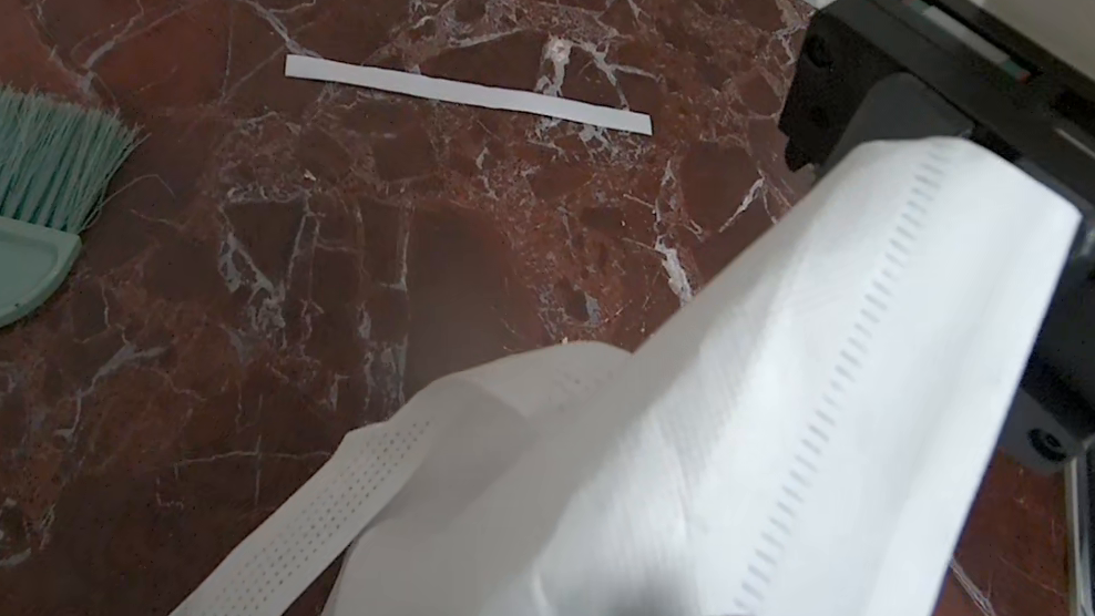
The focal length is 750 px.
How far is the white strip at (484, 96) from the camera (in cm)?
46.4
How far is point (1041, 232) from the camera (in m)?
0.118
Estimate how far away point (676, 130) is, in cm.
48.5
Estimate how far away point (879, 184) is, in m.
0.120
